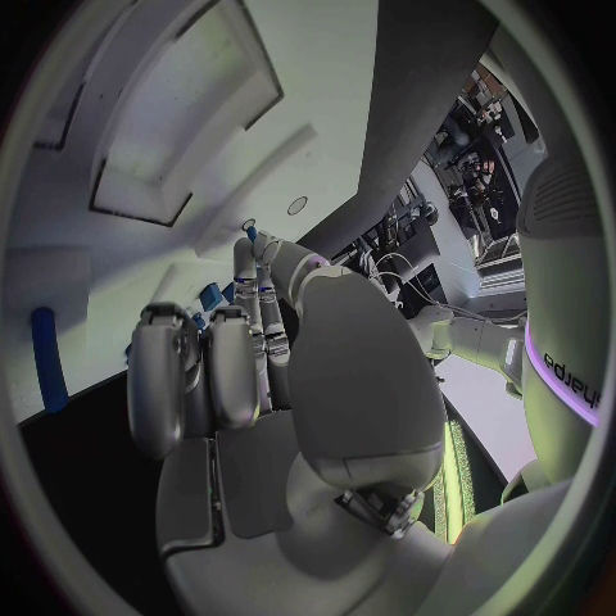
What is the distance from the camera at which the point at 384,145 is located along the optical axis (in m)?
0.153

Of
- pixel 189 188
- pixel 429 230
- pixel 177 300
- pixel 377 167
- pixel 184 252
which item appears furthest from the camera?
pixel 429 230

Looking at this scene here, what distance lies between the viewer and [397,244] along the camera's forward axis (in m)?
1.344

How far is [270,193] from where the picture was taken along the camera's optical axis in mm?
112

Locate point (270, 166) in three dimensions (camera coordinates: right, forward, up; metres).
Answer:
(-0.020, 0.092, 0.070)

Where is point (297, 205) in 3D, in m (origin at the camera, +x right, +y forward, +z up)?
(-0.006, 0.153, 0.077)

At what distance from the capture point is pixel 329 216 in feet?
0.829

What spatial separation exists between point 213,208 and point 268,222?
0.058 m

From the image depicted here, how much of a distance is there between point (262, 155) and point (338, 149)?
7.1cm

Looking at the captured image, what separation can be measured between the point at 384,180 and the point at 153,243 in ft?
1.064

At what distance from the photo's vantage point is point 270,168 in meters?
0.093

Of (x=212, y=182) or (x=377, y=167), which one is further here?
(x=377, y=167)

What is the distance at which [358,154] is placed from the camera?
0.140m

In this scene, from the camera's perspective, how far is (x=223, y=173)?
79mm

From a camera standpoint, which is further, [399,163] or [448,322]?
[448,322]

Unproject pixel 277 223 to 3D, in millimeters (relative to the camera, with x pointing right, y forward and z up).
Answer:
(-25, 159, 65)

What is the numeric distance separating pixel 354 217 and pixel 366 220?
121 millimetres

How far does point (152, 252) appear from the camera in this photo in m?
0.084

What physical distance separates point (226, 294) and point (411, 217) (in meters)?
1.632

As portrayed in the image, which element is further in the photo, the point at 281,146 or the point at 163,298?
the point at 163,298

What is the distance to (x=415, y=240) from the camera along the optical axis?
4.260 ft

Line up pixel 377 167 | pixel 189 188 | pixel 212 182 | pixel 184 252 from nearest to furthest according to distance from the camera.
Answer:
pixel 189 188 → pixel 212 182 → pixel 184 252 → pixel 377 167

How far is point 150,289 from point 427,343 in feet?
1.779
